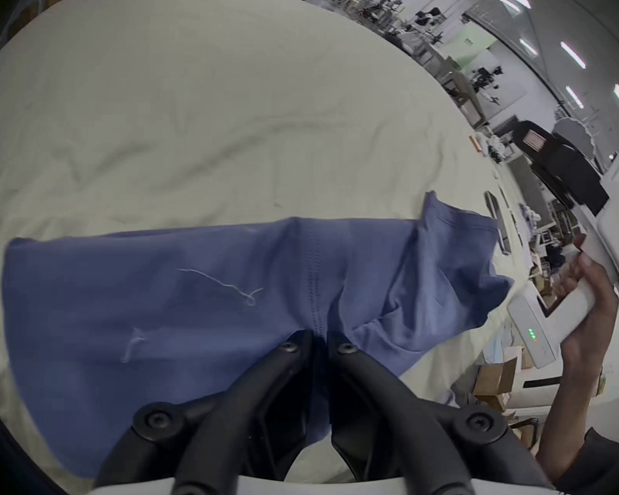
Give me the range from the camera to the point at column 238, row 195. Measure in millimetres. Return JSON.
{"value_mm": 134}

For this image, determine the depth of the point at column 231, row 160. Measure in millimetres. Return JSON.
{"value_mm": 139}

Looking at this photo, what's the depth of the point at column 194, row 197, in millimetres? Return JSON.
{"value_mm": 120}

Taking depth into account, what's the distance between the point at column 238, row 195 and the point at column 231, row 160, in millimetres? Return JSON.
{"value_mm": 30}

Tell me how far into the scene the point at column 512, row 291 sits, measured from the camera. Measure in millimetres. Return JSON.
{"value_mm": 344}

Looking at this photo, what's the depth of the point at column 167, row 195, in millimetres? Return JSON.
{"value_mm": 113}

